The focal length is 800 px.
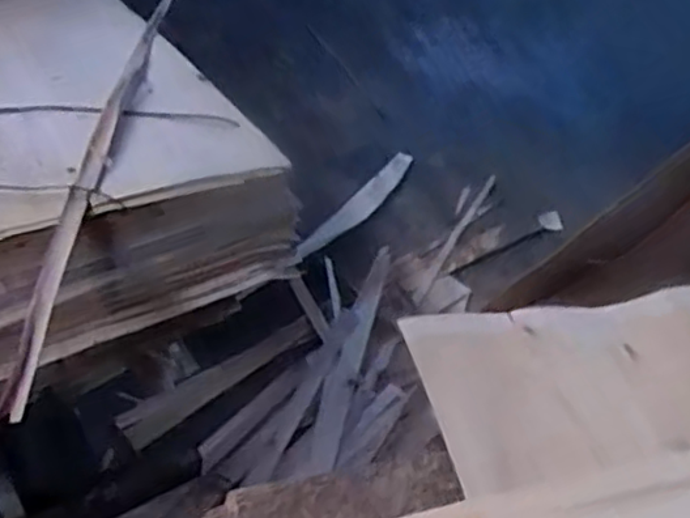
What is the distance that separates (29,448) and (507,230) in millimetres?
1328

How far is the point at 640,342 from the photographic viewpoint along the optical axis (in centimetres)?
82.2

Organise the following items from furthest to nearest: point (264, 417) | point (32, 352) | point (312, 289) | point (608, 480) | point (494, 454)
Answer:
point (312, 289) > point (264, 417) > point (32, 352) > point (494, 454) > point (608, 480)

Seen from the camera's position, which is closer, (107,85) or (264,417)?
(107,85)

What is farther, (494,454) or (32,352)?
(32,352)

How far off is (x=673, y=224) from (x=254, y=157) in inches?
27.47

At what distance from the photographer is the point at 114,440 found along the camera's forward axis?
143.2cm

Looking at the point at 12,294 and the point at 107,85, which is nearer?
the point at 12,294

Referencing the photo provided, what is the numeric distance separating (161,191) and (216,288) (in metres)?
0.154

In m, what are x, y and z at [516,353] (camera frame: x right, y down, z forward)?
(0.159, 0.088, 0.759)

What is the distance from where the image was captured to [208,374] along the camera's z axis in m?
1.608

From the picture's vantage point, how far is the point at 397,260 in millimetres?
2011

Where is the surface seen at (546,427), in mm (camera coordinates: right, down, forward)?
(179, 150, 731)

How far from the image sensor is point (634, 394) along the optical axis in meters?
0.790

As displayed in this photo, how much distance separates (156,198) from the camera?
1.066 metres

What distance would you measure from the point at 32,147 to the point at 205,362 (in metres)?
0.772

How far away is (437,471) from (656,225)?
2.820 ft

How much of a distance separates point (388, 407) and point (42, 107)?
3.006 ft

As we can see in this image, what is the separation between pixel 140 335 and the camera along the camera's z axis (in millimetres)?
1049

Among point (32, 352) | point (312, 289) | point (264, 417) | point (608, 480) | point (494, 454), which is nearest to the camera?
point (608, 480)

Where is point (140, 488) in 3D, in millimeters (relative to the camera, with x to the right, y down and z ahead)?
(-319, 356, 1240)

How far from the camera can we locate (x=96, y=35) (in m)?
1.244

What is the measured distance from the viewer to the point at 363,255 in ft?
6.491
